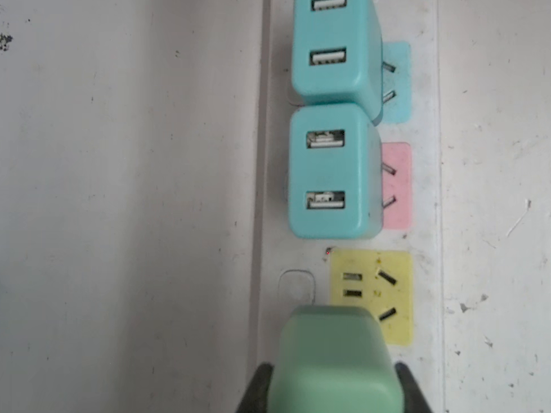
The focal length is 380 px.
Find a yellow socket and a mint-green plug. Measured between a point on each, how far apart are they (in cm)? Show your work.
Yellow socket: at (372, 296), depth ≈ 15.5 cm
Mint-green plug: at (334, 409), depth ≈ 6.9 cm
Gap in the image plane ≈ 1.8 cm
Depth gap = 15.5 − 6.9 = 8.6 cm
Straight-line distance = √(gap in the image plane² + depth gap²) = √(1.8² + 8.6²) = 8.8 cm
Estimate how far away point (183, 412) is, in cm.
19.9
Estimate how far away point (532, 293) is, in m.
0.168
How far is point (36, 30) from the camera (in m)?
0.257
